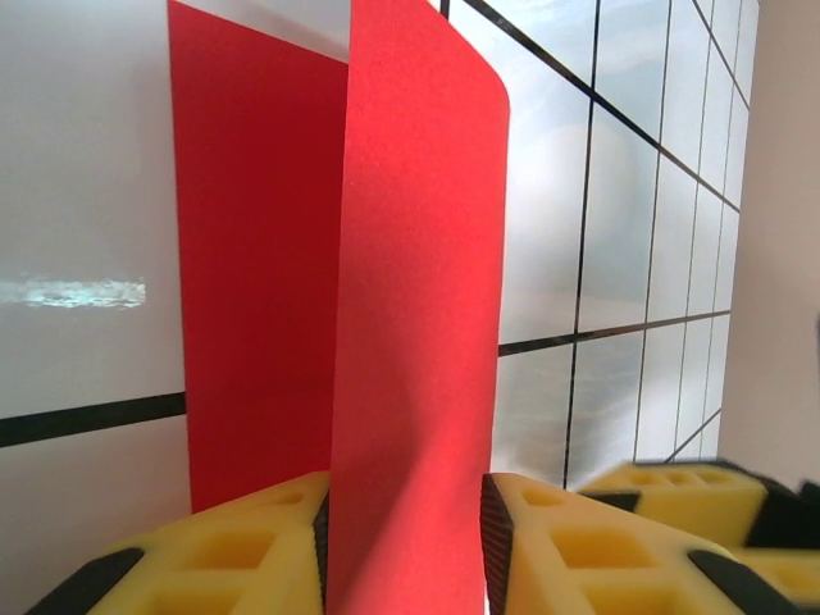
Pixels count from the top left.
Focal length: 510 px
- What is the red paper at [428, 109]'s position relative to the fingertips, in the tool frame?
A: 0 centimeters to the right, 6 centimeters up, 4 centimeters forward B: 0 centimeters to the right, 6 centimeters down, 4 centimeters forward
- A
